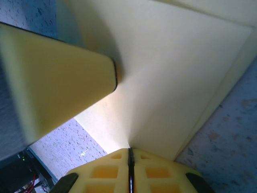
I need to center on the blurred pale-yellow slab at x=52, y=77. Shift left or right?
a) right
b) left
b) left
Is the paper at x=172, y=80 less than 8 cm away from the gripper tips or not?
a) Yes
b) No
a) Yes
